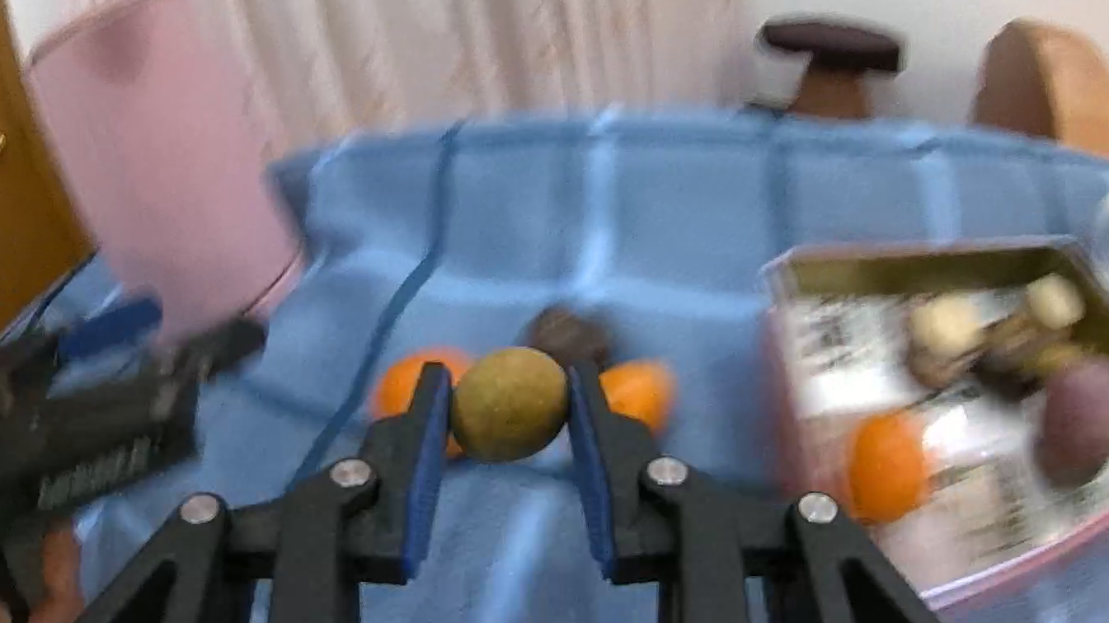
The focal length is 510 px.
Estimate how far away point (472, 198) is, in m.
0.317
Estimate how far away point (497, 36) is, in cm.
128.9
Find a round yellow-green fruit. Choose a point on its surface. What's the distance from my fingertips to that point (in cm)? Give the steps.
Where the fingertips would meet: at (507, 390), depth: about 12.9 cm
Round yellow-green fruit: at (508, 409), depth: about 10.5 cm
Forward = object depth - fingertip depth = 10.5 - 12.9 = -2.4 cm
Right of the fingertips: about 0.0 cm
Down from the fingertips: about -0.2 cm
Distance = sqrt(forward^2 + right^2 + down^2) = sqrt((-2.4)^2 + 0.0^2 + (-0.2)^2) = 2.4 cm
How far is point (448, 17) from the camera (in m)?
1.122
